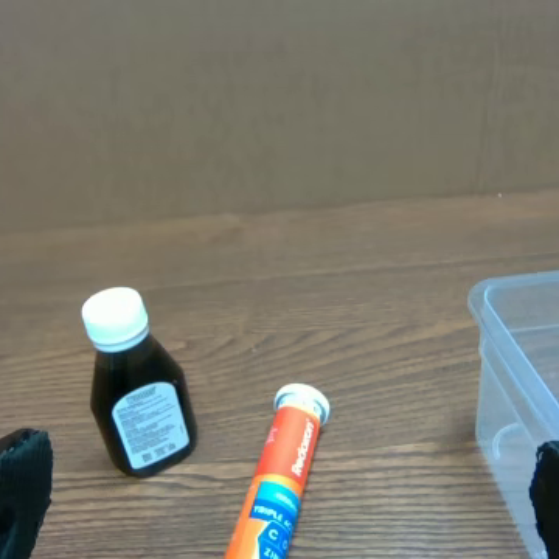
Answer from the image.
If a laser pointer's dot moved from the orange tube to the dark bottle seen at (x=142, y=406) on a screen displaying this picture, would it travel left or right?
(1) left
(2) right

1

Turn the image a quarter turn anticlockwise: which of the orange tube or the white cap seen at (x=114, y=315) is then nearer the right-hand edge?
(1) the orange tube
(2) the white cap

1

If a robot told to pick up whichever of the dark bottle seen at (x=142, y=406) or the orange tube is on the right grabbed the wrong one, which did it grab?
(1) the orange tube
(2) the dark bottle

2

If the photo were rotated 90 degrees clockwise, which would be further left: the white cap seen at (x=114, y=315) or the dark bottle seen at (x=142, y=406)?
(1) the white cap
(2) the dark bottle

2

